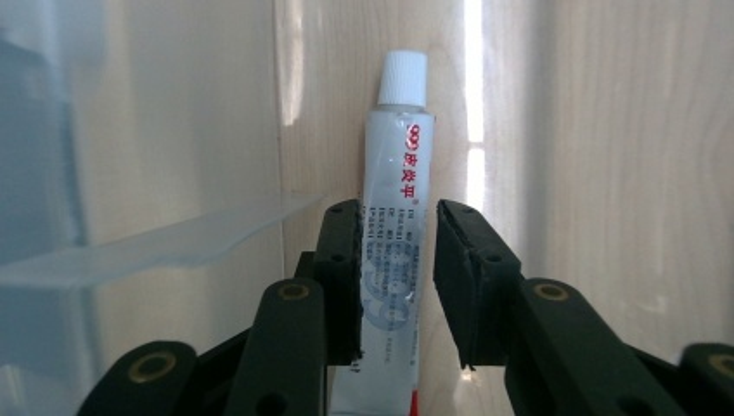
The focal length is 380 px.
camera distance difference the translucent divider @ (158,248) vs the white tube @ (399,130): 5.0 cm
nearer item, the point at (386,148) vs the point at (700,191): The point at (386,148)
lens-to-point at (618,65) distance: 12.6 cm
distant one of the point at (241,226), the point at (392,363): The point at (241,226)
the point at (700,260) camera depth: 13.3 cm
